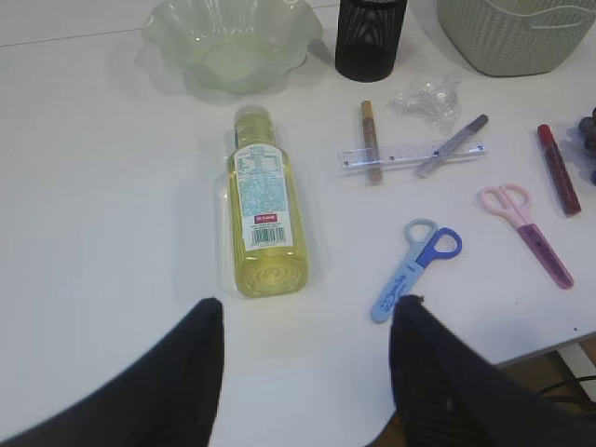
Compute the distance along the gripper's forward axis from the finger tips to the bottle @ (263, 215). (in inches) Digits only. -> 9.5
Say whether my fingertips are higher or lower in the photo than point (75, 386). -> higher
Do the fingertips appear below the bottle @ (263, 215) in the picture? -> yes
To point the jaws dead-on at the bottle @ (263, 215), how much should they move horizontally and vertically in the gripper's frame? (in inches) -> left by 1.3 and down by 2.6
